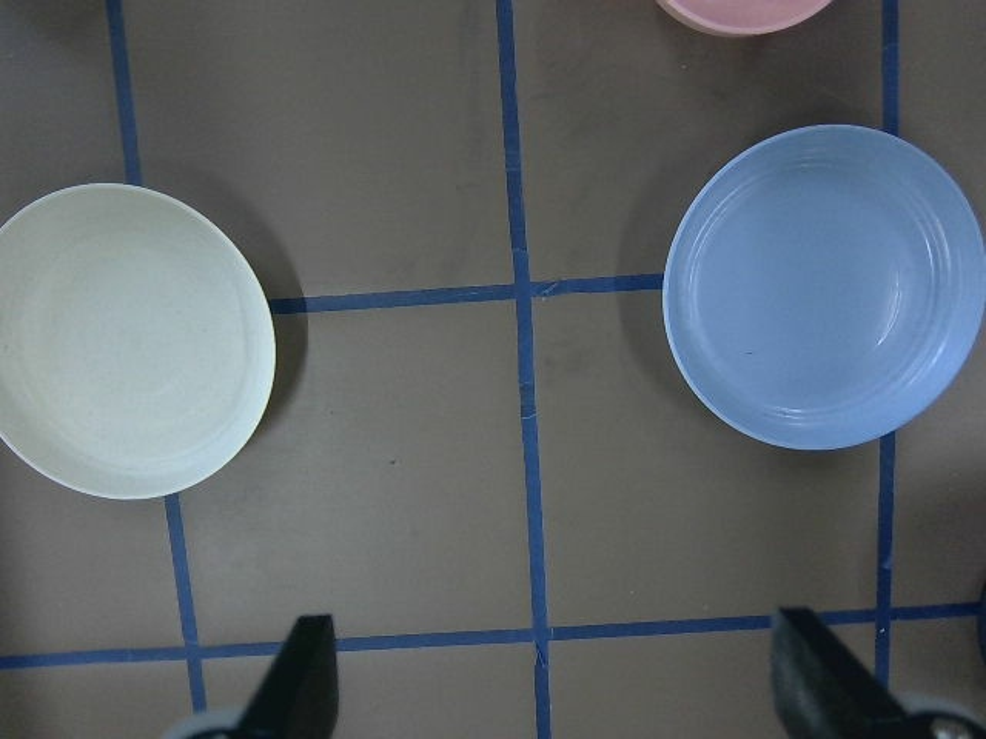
- Looking at this frame, how far are the fingertips from the blue plate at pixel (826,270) (centimeters)? Tell me briefly.
- The fingertips are 38.2 centimeters from the blue plate.
